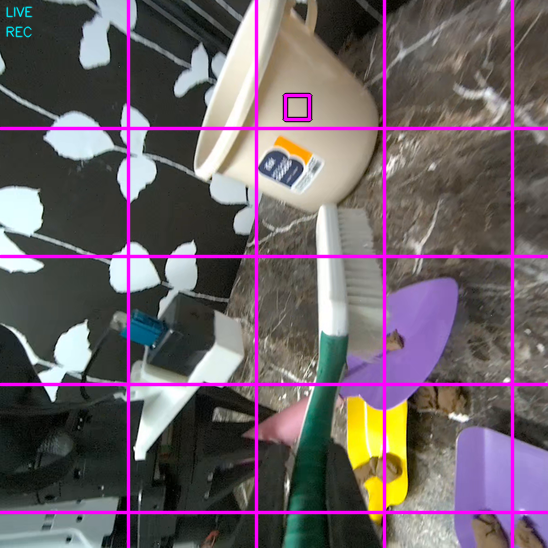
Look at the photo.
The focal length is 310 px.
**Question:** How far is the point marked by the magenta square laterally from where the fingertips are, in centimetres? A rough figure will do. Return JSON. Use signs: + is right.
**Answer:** {"right_cm": -1}

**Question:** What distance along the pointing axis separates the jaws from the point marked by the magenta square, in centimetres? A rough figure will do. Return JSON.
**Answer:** {"answer_cm": 30}

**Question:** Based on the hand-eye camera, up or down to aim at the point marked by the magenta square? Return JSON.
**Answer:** {"answer": "up"}

